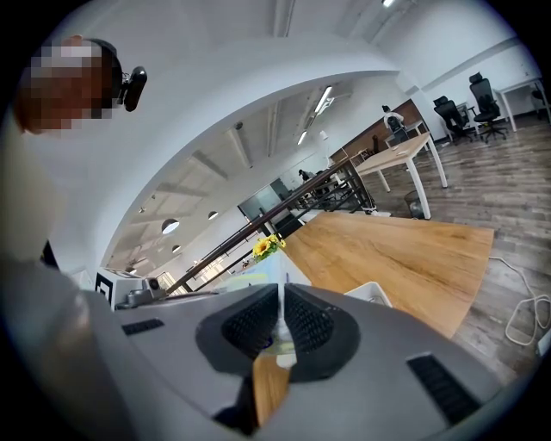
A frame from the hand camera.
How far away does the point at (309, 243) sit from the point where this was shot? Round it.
Roughly 68 centimeters from the viewpoint.
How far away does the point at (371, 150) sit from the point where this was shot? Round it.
Roughly 414 centimeters from the viewpoint.
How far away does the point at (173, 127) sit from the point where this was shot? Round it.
Roughly 109 centimeters from the viewpoint.
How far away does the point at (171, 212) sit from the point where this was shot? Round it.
Roughly 489 centimeters from the viewpoint.
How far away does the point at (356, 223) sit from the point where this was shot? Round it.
Roughly 54 centimeters from the viewpoint.
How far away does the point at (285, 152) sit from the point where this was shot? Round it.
Roughly 630 centimeters from the viewpoint.
